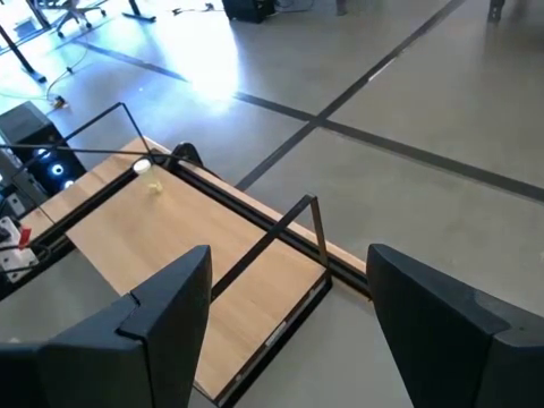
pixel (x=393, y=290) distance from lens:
9 cm.
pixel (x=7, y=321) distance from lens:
57 cm.
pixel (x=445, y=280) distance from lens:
8 cm.
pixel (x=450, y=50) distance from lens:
236 cm.
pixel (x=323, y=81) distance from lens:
246 cm.
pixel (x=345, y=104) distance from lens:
222 cm.
